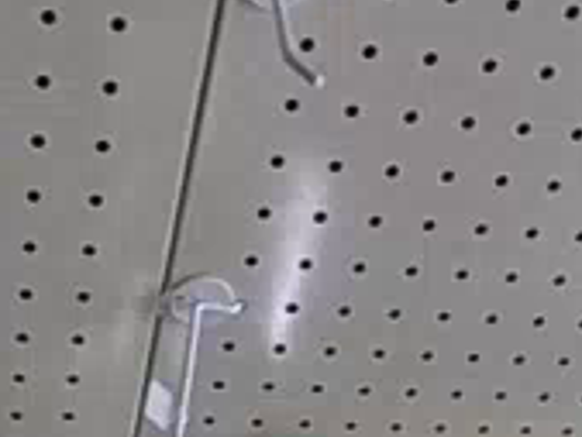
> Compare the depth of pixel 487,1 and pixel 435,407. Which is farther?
pixel 435,407
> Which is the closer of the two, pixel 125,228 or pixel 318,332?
pixel 125,228
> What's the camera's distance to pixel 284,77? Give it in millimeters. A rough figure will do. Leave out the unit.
331
